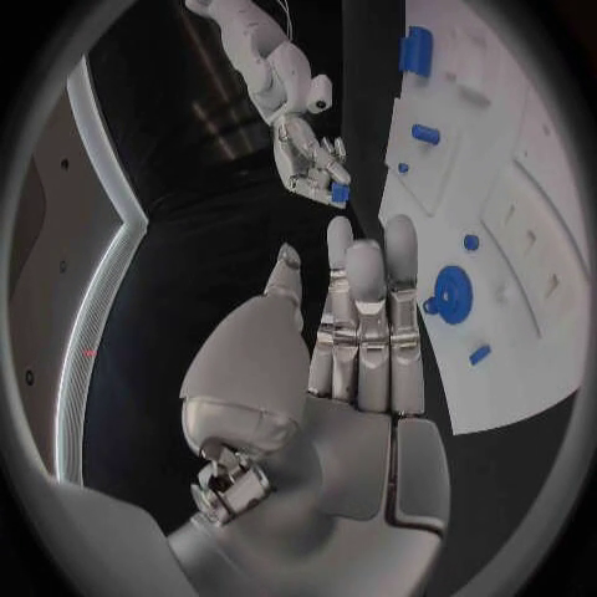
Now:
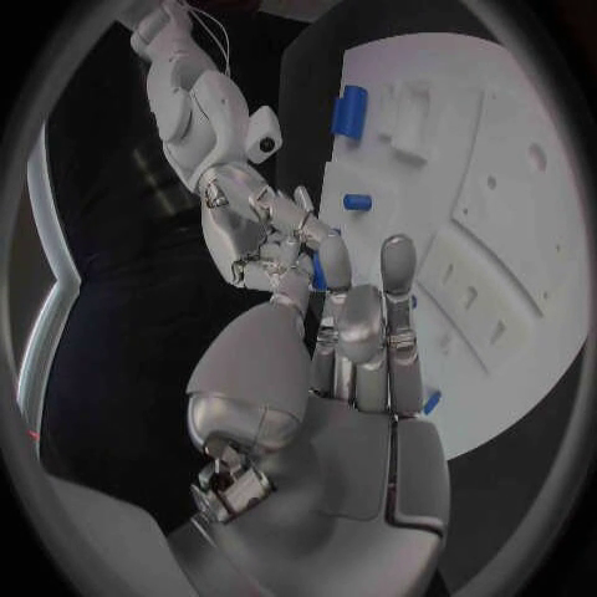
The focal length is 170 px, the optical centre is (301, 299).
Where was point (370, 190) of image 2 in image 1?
[438, 125]
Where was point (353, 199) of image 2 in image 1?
[422, 132]
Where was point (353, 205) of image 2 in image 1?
[422, 138]
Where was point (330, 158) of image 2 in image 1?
[399, 94]
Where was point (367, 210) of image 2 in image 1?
[435, 144]
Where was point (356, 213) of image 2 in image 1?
[424, 146]
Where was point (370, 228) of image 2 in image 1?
[437, 162]
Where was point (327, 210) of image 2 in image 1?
[396, 143]
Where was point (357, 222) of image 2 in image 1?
[425, 155]
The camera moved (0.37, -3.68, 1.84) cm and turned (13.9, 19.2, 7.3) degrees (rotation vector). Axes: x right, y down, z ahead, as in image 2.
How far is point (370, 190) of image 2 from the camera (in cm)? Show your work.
Same point in image 1: (438, 125)
Lens distortion: too large to triangulate
Estimated depth ≈ 18.7 cm
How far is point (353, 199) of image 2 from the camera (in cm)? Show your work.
Same point in image 1: (422, 132)
Lens distortion: too large to triangulate
Estimated depth ≈ 17.9 cm
